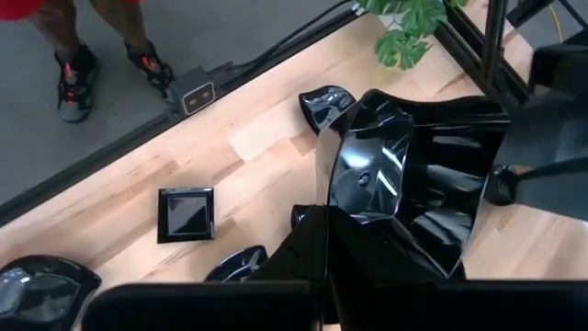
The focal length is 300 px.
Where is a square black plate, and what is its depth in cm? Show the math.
Location: (186, 205)
Edges: (158, 216), (213, 214)
Span in the image = √((213 - 158)² + (216 - 214)²) = 55 px
Actual span ≈ 6.1 cm
Depth = focal length × actual span / span in the image = 300 × 6.1 / 55 = 33.3 cm
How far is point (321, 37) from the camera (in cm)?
48.4
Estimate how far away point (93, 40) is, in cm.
120.9
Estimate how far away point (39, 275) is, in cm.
28.8
